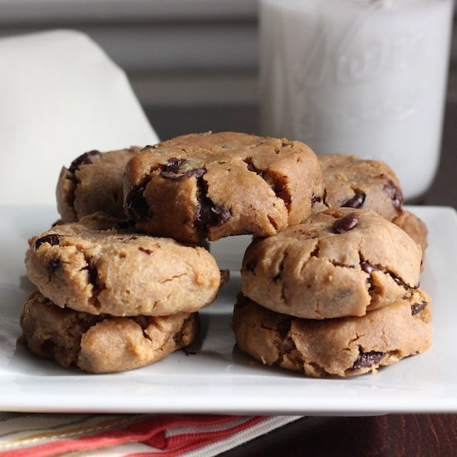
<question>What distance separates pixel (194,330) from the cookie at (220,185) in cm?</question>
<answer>Looks like 4.5 centimeters.</answer>
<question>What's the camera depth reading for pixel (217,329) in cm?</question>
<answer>40.4 centimeters.</answer>
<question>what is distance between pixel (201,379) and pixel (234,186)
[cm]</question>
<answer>About 5.7 centimeters.</answer>
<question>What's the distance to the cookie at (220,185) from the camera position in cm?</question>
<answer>The camera is 37.9 centimeters from the cookie at (220,185).</answer>
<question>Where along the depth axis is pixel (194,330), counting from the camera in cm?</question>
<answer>Approximately 39.0 centimeters.</answer>
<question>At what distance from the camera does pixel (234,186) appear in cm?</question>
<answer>38.0 centimeters.</answer>
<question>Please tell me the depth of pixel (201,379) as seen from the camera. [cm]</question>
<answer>37.0 centimeters or so.</answer>
